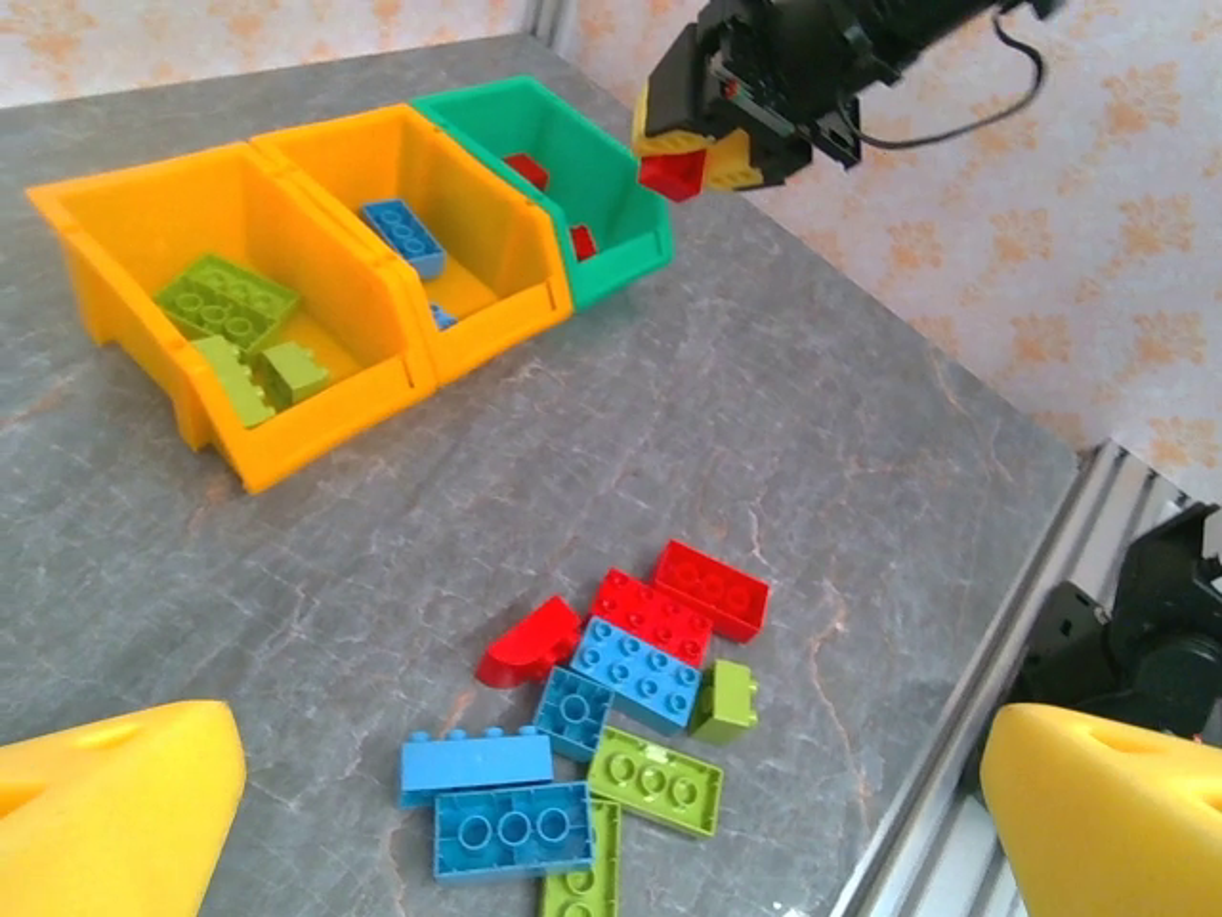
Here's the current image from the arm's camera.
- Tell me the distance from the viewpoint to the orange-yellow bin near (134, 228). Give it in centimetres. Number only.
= 40.9
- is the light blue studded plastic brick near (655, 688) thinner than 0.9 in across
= no
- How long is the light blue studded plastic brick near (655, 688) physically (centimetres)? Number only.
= 6.3
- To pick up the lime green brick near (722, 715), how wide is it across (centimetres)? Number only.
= 2.9
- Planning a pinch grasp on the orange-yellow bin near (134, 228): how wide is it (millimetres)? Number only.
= 133
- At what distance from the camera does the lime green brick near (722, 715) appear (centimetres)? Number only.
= 36.2
